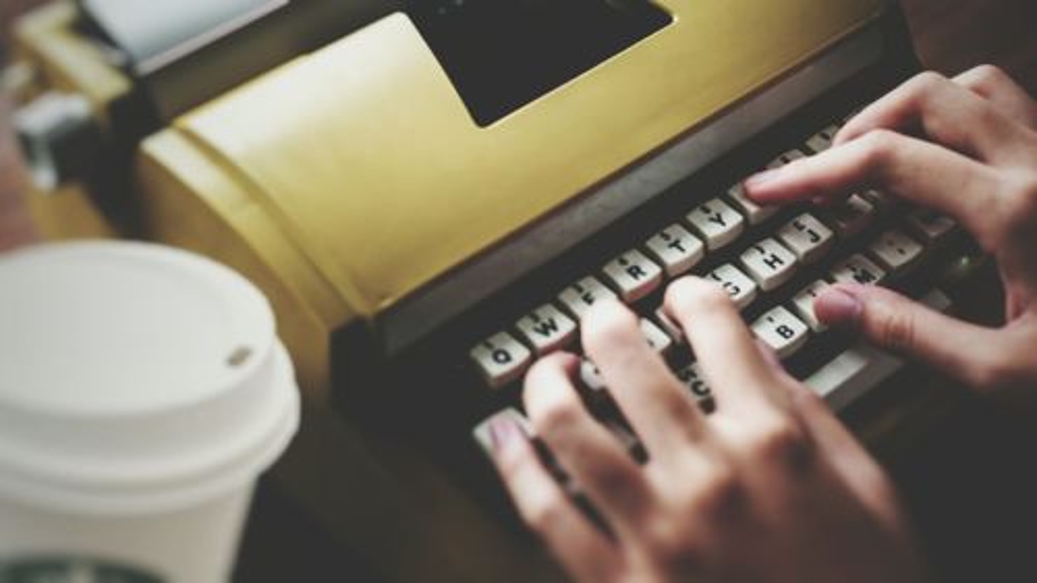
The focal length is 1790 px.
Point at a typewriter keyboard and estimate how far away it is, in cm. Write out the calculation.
Pixel: (747, 274)
Endpoints: (469, 353), (955, 229)
Apparent size = √((955 - 469)² + (353 - 229)²) = 502 px
Actual size ≈ 16.4 cm
Depth = focal length × actual size / apparent size = 1790 × 16.4 / 502 = 58.5 cm
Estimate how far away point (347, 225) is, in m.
0.53
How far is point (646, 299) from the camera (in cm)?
58.4
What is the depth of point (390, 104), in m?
0.55
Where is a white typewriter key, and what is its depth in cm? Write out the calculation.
Pixel: (677, 250)
Endpoints: (648, 241), (702, 258)
Apparent size = √((702 - 648)² + (258 - 241)²) = 57 px
Actual size ≈ 1.8 cm
Depth = focal length × actual size / apparent size = 1790 × 1.8 / 57 = 56.5 cm
